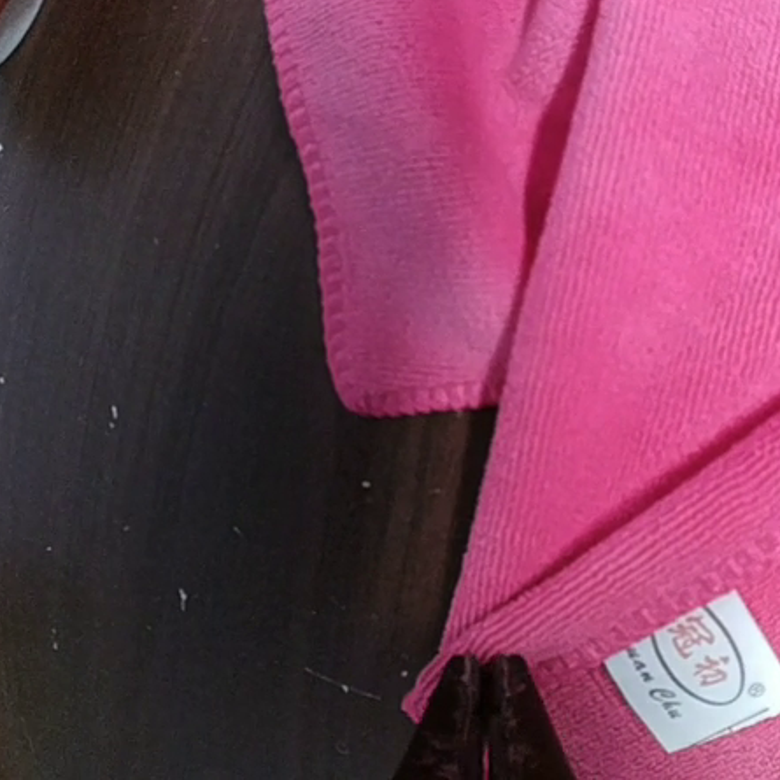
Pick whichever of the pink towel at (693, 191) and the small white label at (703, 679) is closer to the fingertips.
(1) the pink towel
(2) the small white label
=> (2) the small white label
